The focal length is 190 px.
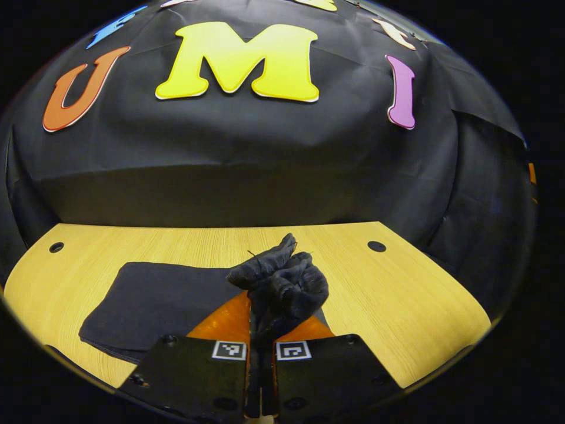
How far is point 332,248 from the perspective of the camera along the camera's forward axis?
413 millimetres

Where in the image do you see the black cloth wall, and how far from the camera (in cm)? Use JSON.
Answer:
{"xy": [243, 177], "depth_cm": 38.9}

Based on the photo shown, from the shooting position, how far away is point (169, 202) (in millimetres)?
370

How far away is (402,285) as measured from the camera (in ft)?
0.98

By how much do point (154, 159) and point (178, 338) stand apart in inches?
14.96

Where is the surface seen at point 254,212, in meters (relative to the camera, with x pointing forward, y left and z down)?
(0.450, 0.067, 0.002)

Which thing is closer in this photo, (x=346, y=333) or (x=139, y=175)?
(x=346, y=333)

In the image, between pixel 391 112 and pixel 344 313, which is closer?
pixel 344 313

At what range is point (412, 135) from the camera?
1.413ft

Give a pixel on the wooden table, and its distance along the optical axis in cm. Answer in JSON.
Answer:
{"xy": [402, 312], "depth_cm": 23.1}

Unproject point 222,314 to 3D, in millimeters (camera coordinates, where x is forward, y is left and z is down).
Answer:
(98, 37, 73)

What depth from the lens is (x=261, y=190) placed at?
1.372ft

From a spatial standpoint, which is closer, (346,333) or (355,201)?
(346,333)

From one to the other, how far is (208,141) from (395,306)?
495mm

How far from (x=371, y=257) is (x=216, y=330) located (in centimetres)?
39.5

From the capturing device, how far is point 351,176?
0.45 m

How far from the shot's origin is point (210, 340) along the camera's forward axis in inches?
2.44

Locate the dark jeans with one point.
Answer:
[280,286]

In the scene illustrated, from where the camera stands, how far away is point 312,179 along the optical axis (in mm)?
432

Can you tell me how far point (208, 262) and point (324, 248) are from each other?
0.828 ft
